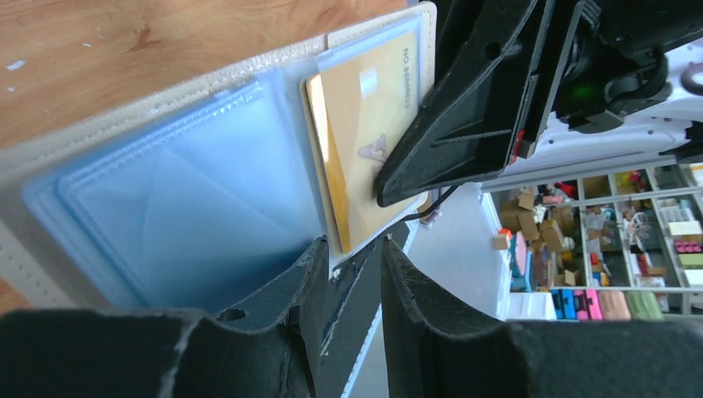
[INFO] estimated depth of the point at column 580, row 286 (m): 4.146
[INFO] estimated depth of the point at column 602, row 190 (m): 4.888
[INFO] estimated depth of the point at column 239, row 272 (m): 0.121
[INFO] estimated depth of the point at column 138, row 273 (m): 0.096
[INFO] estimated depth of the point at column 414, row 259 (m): 0.505
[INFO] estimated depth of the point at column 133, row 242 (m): 0.093
